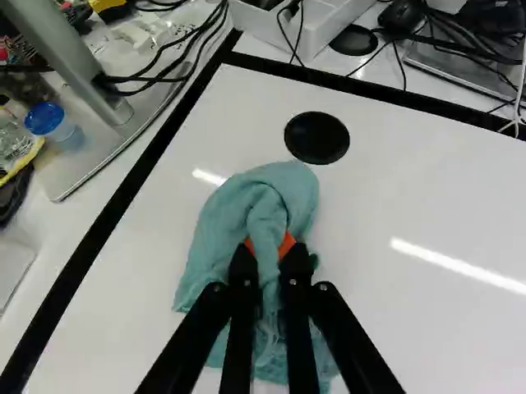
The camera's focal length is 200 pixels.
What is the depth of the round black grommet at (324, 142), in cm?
27.7
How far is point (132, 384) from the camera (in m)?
0.171
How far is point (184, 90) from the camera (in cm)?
36.8
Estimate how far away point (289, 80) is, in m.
0.307
